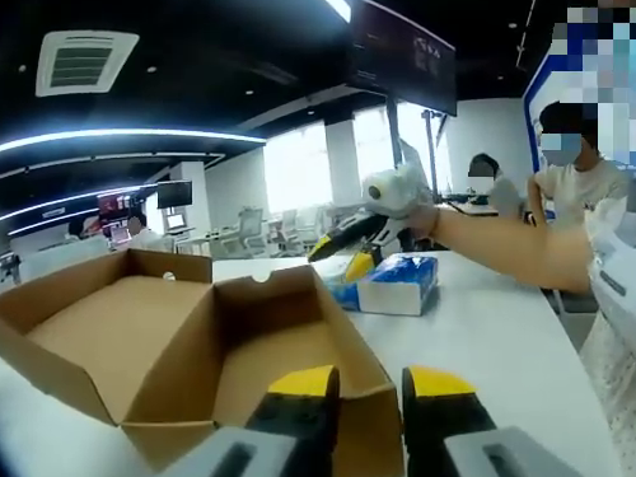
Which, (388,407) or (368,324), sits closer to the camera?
(388,407)

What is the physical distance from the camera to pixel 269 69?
2942 millimetres

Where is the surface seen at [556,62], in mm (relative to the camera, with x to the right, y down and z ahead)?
(2427, -2021, 1523)

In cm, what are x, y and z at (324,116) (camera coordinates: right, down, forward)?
(6.3, -232.8, 475.0)

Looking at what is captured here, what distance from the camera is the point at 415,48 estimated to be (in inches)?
29.90

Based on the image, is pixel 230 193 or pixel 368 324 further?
pixel 230 193

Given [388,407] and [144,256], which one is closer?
[388,407]

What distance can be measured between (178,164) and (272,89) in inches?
118.43

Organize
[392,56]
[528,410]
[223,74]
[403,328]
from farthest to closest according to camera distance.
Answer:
[223,74]
[392,56]
[403,328]
[528,410]

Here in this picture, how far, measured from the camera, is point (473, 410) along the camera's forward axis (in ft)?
0.212

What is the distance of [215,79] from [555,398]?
3.815 metres

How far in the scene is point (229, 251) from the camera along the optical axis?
3632 millimetres

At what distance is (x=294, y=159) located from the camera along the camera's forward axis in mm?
5163

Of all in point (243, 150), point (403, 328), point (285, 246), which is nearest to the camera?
point (403, 328)

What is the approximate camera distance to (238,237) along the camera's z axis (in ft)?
11.451

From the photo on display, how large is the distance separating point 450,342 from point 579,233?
0.835 ft

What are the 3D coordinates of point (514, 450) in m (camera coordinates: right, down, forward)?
(0.047, 0.054, 0.037)

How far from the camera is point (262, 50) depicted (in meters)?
2.476

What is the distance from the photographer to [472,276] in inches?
18.57

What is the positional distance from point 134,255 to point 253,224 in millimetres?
3196

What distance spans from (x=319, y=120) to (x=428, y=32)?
434.4 cm

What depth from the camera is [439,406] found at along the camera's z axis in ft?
0.236

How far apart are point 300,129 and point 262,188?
1447 mm
